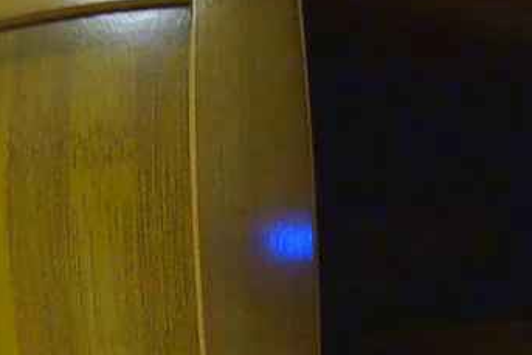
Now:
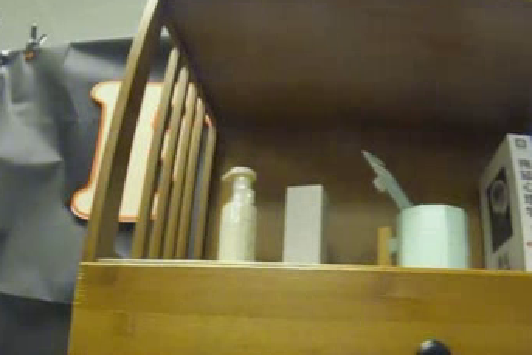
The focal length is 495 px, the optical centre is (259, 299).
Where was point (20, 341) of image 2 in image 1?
out of view
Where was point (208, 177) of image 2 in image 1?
out of view
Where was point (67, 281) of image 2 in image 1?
hidden
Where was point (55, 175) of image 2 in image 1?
out of view
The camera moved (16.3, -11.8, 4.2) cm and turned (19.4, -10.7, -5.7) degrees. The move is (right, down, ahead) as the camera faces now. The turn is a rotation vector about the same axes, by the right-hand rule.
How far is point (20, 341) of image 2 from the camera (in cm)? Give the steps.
Match in image 1: out of view, so can't triangulate
Depth by eye ≈ 81.0 cm
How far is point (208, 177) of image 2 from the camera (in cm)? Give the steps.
Match in image 1: out of view, so can't triangulate
Depth by eye ≈ 74.6 cm
